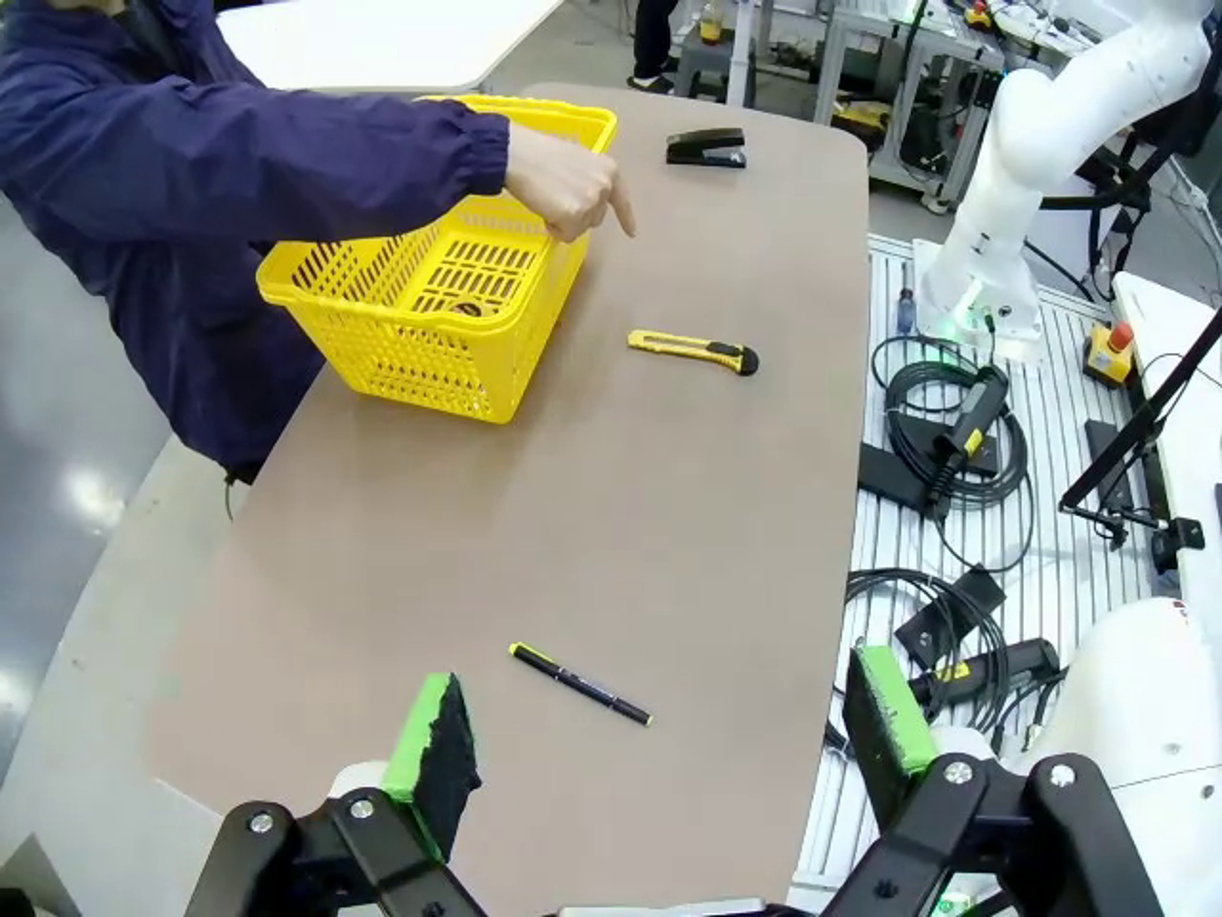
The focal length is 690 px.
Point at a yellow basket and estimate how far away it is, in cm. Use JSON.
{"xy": [443, 258], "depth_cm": 82.8}
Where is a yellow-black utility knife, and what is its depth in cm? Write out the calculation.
Position in the image: (692, 348)
Edge pixels: (626, 340), (756, 363)
Span in the image = sqrt((756 - 626)^2 + (363 - 340)^2) = 132 px
True span: about 14.4 cm
Depth = focal length * true span / span in the image = 690 * 14.4 / 132 = 75.3 cm
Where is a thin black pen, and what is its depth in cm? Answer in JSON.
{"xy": [577, 684], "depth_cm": 55.3}
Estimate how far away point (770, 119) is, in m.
1.040
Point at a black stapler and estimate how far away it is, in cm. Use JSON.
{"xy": [707, 146], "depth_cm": 92.9}
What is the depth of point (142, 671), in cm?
139.5
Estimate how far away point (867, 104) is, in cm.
225.6
